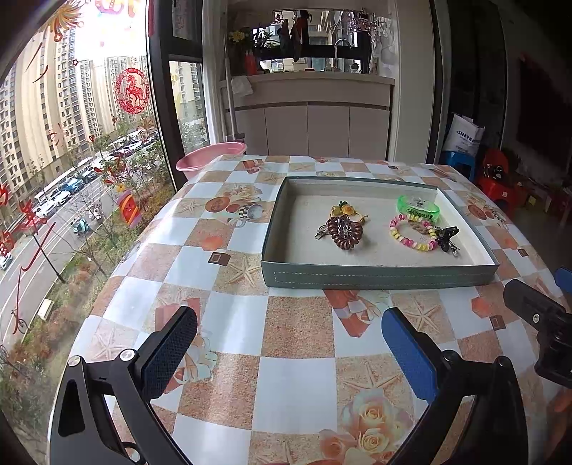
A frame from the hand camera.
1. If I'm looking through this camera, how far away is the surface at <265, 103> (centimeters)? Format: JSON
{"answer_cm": 126.0}
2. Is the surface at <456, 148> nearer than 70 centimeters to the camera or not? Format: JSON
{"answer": false}
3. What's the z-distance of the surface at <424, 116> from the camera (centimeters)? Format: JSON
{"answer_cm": 107.2}
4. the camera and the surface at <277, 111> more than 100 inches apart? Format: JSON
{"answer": false}
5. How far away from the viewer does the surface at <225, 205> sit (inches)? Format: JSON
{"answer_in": 14.1}
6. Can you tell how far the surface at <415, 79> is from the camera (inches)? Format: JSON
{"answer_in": 36.3}
